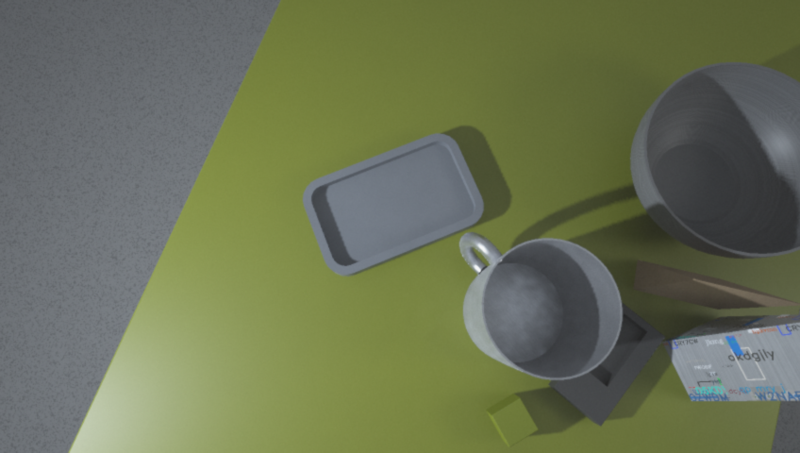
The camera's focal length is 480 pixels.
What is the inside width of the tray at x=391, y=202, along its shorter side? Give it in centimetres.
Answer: About 7.2 centimetres
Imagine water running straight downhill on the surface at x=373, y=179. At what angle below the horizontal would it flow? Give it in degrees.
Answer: About 0 degrees
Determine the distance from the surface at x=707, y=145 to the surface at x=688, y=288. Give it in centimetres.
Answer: About 14.9 centimetres
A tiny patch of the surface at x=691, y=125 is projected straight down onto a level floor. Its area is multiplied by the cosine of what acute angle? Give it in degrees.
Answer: About 38 degrees
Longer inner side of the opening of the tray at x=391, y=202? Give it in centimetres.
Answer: About 12.6 centimetres
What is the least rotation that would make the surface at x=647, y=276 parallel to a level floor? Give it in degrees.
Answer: About 90 degrees
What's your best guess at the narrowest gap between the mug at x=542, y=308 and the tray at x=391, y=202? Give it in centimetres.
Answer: About 2.2 centimetres
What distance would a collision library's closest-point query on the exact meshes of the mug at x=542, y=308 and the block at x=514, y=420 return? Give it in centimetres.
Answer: About 2.2 centimetres
